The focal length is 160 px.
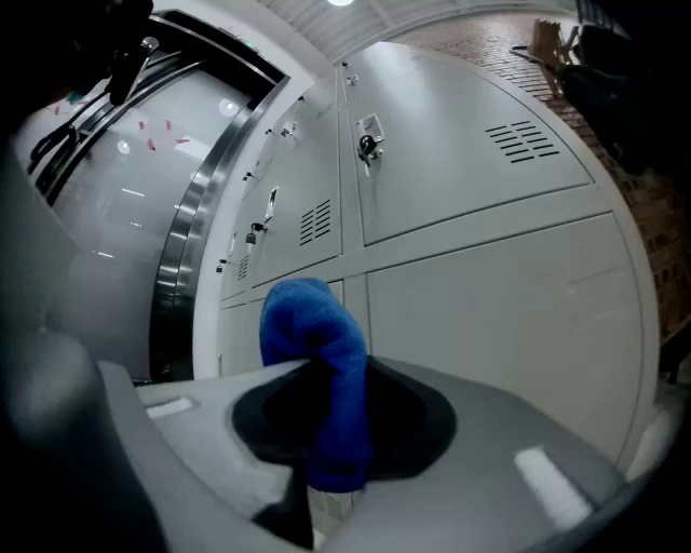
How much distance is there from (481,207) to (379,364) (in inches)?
5.93

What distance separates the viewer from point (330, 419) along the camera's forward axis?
0.08m

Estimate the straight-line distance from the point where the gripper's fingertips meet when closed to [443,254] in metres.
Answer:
0.12

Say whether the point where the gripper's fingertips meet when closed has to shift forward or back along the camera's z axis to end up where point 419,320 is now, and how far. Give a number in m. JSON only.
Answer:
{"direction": "forward", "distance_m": 0.022}

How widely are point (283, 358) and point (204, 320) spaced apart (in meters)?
0.62

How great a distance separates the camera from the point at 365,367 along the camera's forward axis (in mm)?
93

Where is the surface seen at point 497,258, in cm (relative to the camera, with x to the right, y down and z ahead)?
(11.7, -1.3, 10.0)

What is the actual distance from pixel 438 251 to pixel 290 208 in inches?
11.26

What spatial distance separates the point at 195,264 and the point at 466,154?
0.79 m

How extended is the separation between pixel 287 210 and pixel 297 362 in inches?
12.23

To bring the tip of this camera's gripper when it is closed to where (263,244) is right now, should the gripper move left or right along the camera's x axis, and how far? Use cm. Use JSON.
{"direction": "left", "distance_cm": 18.4}

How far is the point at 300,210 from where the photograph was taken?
0.28 meters

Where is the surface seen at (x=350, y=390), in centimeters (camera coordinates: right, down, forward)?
(0.2, 7.0, 8.8)

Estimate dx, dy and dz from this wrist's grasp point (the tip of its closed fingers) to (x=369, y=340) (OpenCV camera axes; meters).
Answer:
(0.029, 0.010, 0.044)

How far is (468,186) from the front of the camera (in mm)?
122

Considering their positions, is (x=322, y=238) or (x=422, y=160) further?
(x=322, y=238)

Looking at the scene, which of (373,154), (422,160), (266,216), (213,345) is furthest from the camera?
(213,345)

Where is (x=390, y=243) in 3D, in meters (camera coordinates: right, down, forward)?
(0.044, -0.033, 0.161)

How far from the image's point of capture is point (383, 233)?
16.8cm

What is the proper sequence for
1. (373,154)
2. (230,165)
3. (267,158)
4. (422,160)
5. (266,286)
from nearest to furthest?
(422,160)
(373,154)
(266,286)
(267,158)
(230,165)

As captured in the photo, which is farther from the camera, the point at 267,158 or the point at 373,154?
the point at 267,158

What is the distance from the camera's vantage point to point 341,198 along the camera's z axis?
221mm

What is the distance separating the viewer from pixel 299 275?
0.24 metres

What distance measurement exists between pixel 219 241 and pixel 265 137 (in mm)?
826

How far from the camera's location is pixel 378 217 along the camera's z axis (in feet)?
0.58

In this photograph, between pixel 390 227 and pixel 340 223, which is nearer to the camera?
pixel 390 227

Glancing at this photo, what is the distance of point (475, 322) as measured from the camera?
0.335 feet
